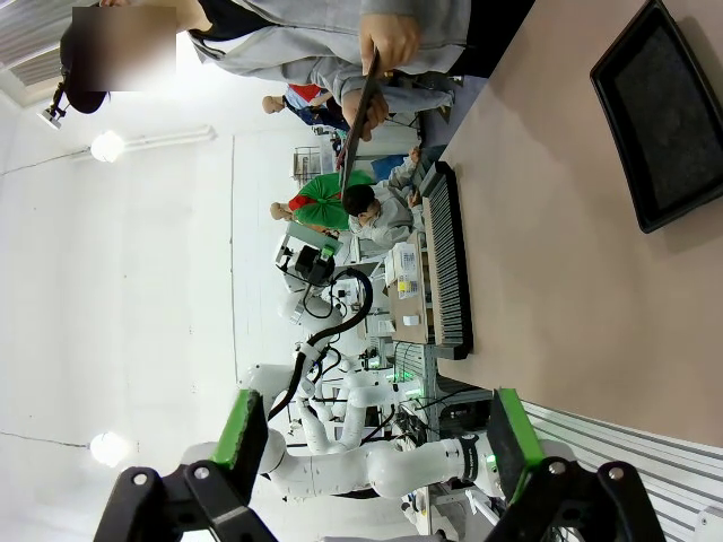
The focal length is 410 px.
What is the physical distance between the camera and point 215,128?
5485 mm

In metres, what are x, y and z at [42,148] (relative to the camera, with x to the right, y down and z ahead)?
(-4.885, -2.002, 4.587)

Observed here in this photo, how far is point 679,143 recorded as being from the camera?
270 mm

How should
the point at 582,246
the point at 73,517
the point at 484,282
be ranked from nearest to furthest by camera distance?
1. the point at 582,246
2. the point at 484,282
3. the point at 73,517

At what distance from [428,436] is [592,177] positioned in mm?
1855

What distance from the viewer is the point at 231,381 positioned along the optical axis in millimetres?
5166

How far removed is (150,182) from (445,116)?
4210 mm

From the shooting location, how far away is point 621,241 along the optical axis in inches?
15.37

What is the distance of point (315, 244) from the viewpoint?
3.107 feet

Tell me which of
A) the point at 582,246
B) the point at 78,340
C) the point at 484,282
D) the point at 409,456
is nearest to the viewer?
the point at 582,246

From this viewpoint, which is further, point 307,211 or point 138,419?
point 138,419

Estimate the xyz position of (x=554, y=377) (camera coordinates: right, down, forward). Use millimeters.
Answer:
(284, 146, 552)

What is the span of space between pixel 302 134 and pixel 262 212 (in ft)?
4.366

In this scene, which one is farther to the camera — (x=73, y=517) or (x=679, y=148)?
(x=73, y=517)

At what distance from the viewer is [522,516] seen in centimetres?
8.5

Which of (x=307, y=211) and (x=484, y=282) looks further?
(x=307, y=211)

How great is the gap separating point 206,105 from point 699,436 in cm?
588.0

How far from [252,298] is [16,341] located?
352.3 cm

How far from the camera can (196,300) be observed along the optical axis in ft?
17.115

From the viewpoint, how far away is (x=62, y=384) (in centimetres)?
447.3

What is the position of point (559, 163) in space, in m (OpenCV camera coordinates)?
(0.271, -0.162, 0.504)

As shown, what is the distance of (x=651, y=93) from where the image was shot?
11.45 inches

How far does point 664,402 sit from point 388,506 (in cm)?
500.8
